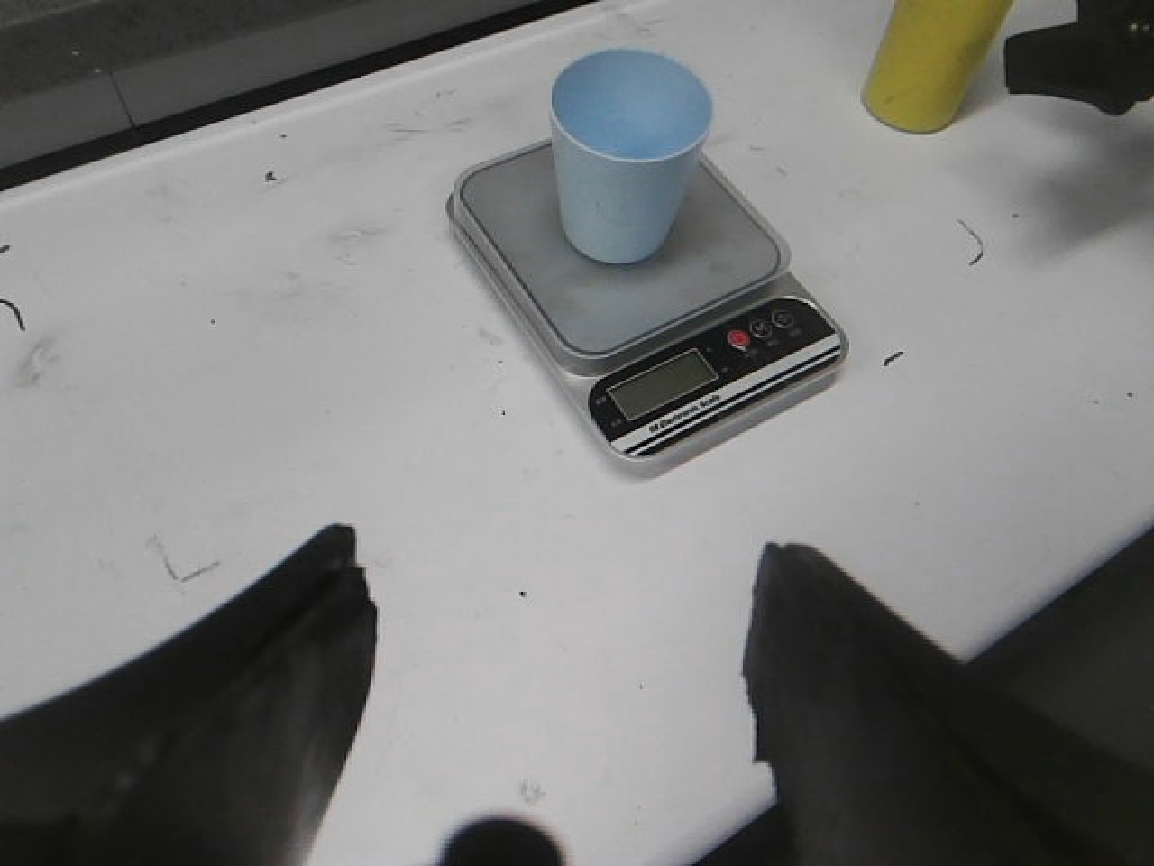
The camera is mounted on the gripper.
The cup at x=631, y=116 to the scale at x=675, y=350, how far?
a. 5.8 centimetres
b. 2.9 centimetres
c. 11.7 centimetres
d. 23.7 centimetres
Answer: c
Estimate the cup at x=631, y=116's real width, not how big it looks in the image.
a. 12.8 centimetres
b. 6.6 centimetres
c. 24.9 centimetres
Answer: b
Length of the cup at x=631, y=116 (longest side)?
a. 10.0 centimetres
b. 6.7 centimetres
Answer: a
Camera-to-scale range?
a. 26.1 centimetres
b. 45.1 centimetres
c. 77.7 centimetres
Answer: b
